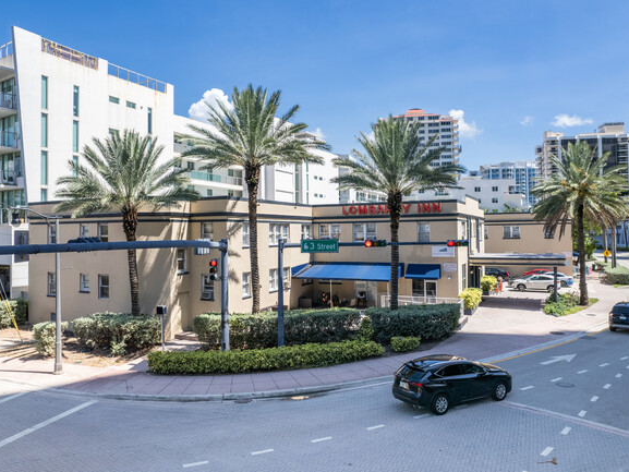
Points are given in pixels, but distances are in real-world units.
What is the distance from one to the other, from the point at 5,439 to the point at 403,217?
26.7m

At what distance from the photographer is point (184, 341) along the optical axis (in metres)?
25.2

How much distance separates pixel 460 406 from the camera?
45.3ft

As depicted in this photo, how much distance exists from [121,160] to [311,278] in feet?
52.5

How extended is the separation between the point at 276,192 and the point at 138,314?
32665 millimetres

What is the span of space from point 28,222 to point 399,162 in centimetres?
2564

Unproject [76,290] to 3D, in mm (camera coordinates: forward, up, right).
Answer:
(28247, -3470, -15145)

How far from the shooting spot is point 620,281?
44164 mm

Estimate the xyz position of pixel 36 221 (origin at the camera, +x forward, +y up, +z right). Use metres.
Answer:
(30.62, 0.98, -19.20)

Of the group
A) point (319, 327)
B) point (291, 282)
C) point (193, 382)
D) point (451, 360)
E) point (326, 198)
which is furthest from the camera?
point (326, 198)

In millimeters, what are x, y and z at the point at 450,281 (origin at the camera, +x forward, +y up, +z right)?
(31294, -3225, 9609)

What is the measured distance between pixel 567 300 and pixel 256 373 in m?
25.4

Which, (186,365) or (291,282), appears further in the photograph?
(291,282)

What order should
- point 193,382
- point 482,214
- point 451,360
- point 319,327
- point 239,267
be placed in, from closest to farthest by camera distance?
1. point 451,360
2. point 193,382
3. point 319,327
4. point 239,267
5. point 482,214

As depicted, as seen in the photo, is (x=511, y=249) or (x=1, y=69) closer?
(x=1, y=69)

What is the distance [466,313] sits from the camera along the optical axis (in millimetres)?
29967

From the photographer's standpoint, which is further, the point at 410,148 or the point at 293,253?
the point at 293,253

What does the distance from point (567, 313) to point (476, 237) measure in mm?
10680

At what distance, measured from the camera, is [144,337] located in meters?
22.4

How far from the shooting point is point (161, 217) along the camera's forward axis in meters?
26.9

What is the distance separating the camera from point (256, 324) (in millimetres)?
21185

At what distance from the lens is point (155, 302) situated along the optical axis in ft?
85.8

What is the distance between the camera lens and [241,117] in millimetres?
24041
